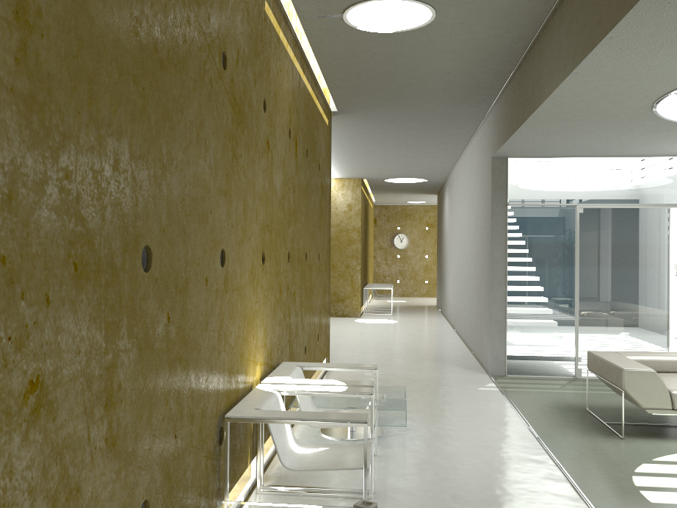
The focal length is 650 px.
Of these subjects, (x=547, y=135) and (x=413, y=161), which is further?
(x=413, y=161)

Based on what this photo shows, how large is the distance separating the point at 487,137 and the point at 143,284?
6.99m

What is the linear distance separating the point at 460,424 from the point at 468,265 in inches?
205

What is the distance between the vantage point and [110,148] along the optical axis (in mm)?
1992

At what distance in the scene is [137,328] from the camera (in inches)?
87.1

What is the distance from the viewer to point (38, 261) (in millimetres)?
1597

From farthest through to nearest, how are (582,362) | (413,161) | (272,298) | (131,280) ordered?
(413,161)
(582,362)
(272,298)
(131,280)

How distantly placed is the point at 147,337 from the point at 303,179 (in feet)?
12.8

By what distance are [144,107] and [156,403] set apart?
1068 millimetres

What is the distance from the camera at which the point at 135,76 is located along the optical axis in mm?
2176

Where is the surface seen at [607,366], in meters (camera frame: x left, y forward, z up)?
(-2.33, 5.67, -0.97)

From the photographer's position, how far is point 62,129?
1.71 m

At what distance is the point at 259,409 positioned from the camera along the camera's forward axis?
336 cm

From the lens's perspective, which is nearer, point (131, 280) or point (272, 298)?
point (131, 280)

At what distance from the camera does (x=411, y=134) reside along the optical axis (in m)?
9.88

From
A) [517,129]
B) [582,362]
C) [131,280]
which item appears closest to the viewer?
[131,280]

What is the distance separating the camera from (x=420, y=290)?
23.2 metres

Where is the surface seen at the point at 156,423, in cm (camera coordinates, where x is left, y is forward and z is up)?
(67, 240, -62)

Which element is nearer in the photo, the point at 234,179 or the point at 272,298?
the point at 234,179

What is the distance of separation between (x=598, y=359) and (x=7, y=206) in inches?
218

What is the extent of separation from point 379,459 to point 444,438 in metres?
0.80

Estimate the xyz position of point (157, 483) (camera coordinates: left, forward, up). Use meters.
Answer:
(0.67, 2.41, -0.85)

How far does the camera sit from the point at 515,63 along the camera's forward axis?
620 cm
